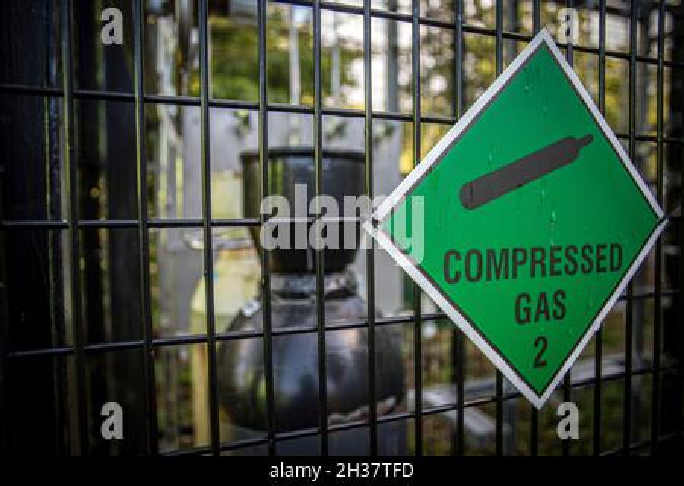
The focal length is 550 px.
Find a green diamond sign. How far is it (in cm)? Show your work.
Pixel: (523, 222)
Opposite edges: (514, 383), (544, 31)
Span in the image = √((544 - 514)² + (383 - 31)²) = 353 px
Actual span ≈ 33.0 cm
Distance from the camera = focal length · actual span / span in the image = 550 · 33.0 / 353 = 51.4 cm
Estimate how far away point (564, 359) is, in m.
0.539
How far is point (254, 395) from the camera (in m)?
0.701
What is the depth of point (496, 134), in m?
0.498
